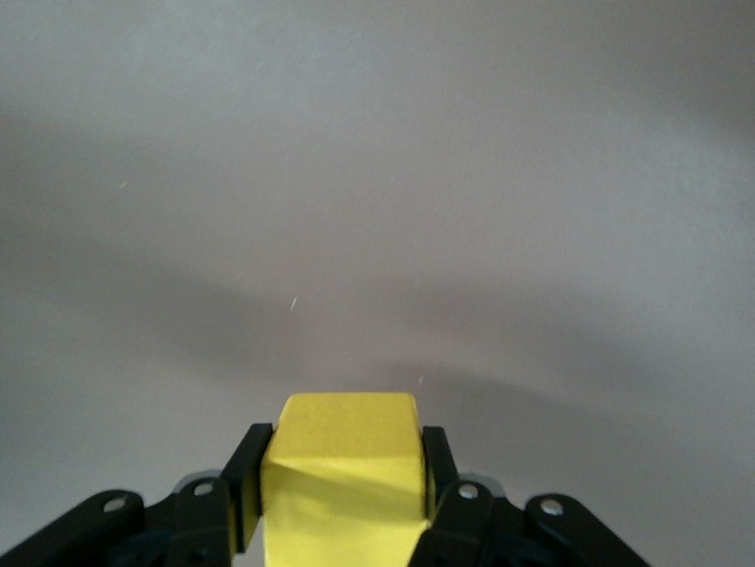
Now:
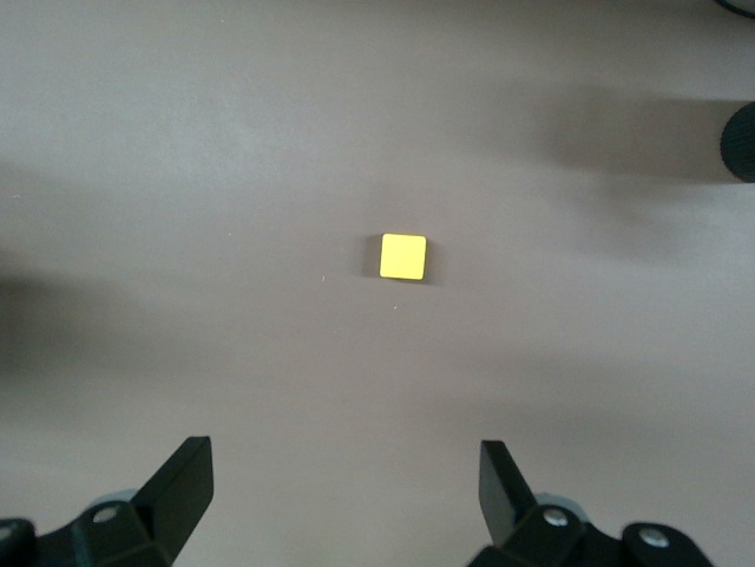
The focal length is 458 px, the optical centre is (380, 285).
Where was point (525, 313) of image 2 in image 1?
[661, 439]
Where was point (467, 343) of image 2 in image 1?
[539, 469]
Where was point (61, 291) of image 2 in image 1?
out of view
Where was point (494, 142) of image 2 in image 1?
[702, 90]
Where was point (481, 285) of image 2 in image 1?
[593, 374]
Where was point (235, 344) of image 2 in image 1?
[113, 389]
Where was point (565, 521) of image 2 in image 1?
on the gripper
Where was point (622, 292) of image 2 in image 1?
out of view
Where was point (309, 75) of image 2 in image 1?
out of view
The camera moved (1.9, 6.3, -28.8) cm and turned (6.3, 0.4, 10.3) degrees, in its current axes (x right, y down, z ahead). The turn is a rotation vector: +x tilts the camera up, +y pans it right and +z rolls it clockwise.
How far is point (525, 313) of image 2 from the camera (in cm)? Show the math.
In image 1: (661, 439)
Lens distortion: small
Without the rotation = (661, 439) rotated by (-6.3, -0.4, -10.3) degrees = (696, 441)
Parallax in x = 696 - 525 = 171 px
Pixels from centre = 696 - 380 = 316 px
Depth = (focal length * move right - pixels from centre * move ahead) / parallax = (458 * 1.9 - 316 * (-28.8)) / 171 = (870.2 - (-9100.8)) / 171 = 9971 / 171 = 58.3 cm
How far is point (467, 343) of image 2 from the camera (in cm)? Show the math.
In image 1: (539, 469)
Lens distortion: small
Without the rotation = (539, 469) rotated by (-6.3, -0.4, -10.3) degrees = (579, 496)
Parallax in y = 496 - 343 = 153 px
Pixels from centre = 496 - 285 = 211 px
Depth = (focal length * move down - pixels from centre * move ahead) / parallax = (458 * 6.3 - 211 * (-28.8)) / 153 = (2885.4 - (-6076.8)) / 153 = 8962.2 / 153 = 58.6 cm
